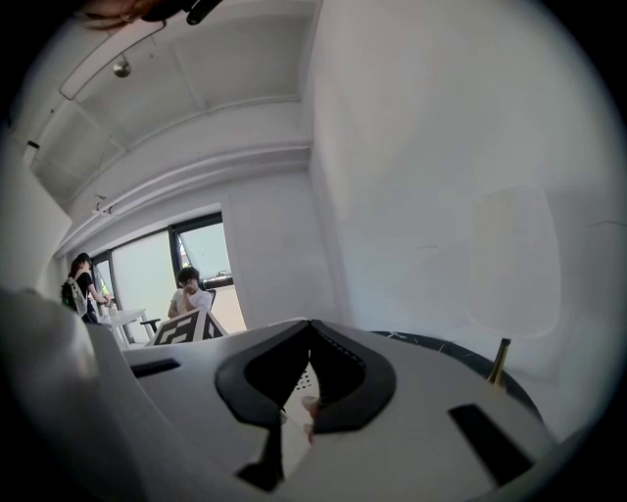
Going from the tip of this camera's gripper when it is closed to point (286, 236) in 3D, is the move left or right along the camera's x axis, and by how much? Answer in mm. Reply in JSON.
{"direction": "left", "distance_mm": 279}

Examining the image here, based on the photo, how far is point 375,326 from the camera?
2.509 feet

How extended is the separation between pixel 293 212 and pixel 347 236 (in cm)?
80.1

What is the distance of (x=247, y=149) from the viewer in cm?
102.0

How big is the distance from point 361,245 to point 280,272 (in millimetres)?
991

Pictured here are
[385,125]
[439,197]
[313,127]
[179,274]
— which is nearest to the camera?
[439,197]

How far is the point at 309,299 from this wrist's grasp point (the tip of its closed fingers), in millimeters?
1536

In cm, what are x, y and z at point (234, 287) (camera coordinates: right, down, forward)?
(-83.7, 41.1, 142.6)

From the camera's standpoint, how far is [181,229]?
1.52m

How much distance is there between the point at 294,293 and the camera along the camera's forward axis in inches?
60.30

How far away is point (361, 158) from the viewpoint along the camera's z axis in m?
0.57

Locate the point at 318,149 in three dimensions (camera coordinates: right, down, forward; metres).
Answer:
(0.038, -0.782, 1.040)

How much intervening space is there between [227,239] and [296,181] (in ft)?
3.15

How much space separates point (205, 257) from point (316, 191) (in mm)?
1583

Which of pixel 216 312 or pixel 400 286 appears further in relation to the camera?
pixel 216 312

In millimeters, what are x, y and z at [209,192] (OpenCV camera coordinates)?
(-1151, -616, 1371)

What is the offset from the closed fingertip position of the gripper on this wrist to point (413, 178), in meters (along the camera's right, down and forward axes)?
(0.295, -0.254, 0.250)

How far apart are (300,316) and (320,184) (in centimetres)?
134.6

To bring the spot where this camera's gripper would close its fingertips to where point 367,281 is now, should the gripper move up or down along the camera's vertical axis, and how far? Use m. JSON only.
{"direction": "down", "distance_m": 0.129}

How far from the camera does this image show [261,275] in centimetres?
147.5

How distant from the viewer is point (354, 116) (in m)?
0.51

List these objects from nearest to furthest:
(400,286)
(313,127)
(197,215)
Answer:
(400,286), (313,127), (197,215)

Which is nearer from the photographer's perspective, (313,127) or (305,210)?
(313,127)

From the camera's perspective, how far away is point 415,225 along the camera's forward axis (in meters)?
0.40

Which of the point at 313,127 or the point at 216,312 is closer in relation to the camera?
the point at 313,127

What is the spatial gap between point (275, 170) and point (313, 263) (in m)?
1.07

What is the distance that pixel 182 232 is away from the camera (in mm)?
1550
